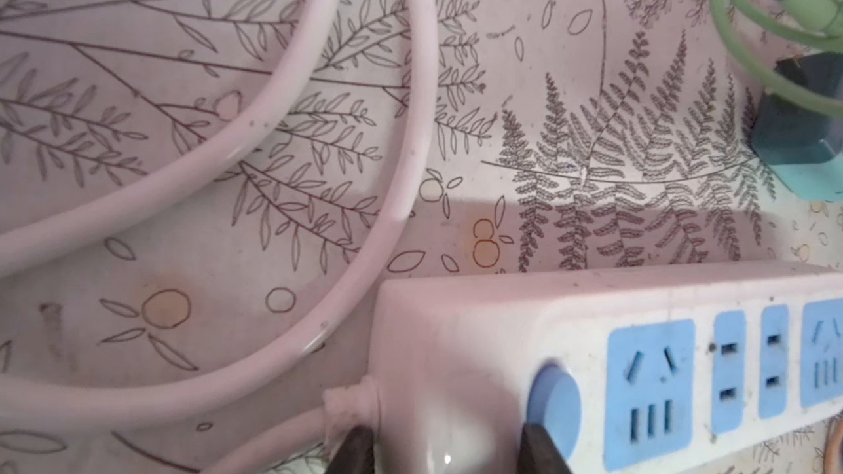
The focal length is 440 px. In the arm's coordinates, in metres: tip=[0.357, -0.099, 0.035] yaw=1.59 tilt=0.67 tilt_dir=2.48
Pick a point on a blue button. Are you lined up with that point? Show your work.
Blue button: pixel (553, 406)
Where the gripper would land, going straight down: (452, 440)
Gap right in the picture: about 0.014 m
Gap up in the picture: about 0.010 m
Picture right, in the arm's axes = (cos(yaw), sin(yaw)) = (cos(1.59), sin(1.59)) = (-0.019, 1.000)
Picture up, in the arm's axes = (-sin(yaw), cos(yaw)) = (-1.000, -0.019)
Move = gap right * picture right + gap up * picture up = 0.014 * (-0.019, 1.000) + 0.010 * (-1.000, -0.019) = (-0.010, 0.014) m
Goal = tip + move = (0.357, -0.099) + (-0.010, 0.014) = (0.347, -0.085) m
Distance to move = sqrt((-0.010)^2 + 0.014^2) = 0.017 m
Lined up (within 0.02 m)? 0.017 < 0.02, so yes
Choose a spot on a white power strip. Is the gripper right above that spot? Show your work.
White power strip: pixel (452, 330)
Where the gripper would land, going straight down: (452, 440)
Gap right in the picture: about -0.006 m
Gap up in the picture: about 0.026 m
Picture right, in the arm's axes = (cos(yaw), sin(yaw)) = (cos(1.59), sin(1.59)) = (-0.019, 1.000)
Picture up, in the arm's axes = (-sin(yaw), cos(yaw)) = (-1.000, -0.019)
Move = gap right * picture right + gap up * picture up = -0.006 * (-0.019, 1.000) + 0.026 * (-1.000, -0.019) = (-0.026, -0.006) m
Goal = tip + move = (0.357, -0.099) + (-0.026, -0.006) = (0.331, -0.105) m
Distance to move = sqrt((-0.026)^2 + (-0.006)^2) = 0.027 m
Lined up (within 0.02 m)? 0.027 >= 0.02, so no
